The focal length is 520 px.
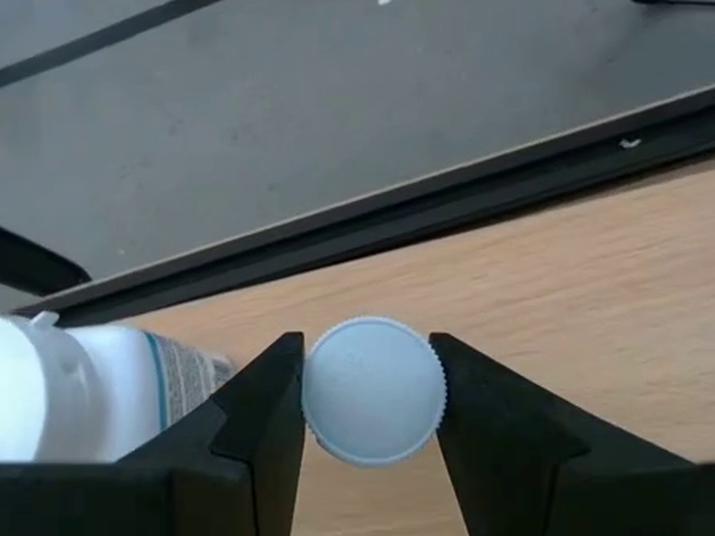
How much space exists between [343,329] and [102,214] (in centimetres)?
132.5

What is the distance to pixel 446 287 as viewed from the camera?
159 millimetres

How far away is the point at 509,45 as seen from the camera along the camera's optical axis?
117.6 centimetres

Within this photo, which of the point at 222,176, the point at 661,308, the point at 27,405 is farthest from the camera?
the point at 222,176

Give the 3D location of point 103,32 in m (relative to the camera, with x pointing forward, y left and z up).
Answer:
(1.415, 0.729, 0.676)

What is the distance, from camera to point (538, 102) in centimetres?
112.9

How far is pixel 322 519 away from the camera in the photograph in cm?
14.6

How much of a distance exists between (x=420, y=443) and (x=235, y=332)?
0.307 feet

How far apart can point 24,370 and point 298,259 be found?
103 millimetres

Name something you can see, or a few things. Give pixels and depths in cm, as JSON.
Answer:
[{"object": "small pale blue bottle", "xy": [371, 389], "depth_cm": 9.0}, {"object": "larger white bottle", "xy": [13, 397], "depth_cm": 8.3}]

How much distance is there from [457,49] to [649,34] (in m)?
0.392

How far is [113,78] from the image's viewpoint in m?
1.357

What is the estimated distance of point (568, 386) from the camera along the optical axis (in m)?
0.146

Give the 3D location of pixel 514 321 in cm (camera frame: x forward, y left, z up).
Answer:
(15.3, -4.5, -1.5)

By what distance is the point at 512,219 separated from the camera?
6.85 inches

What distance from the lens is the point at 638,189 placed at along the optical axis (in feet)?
0.519

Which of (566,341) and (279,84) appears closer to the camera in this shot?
(566,341)

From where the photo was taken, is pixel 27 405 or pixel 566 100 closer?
pixel 27 405
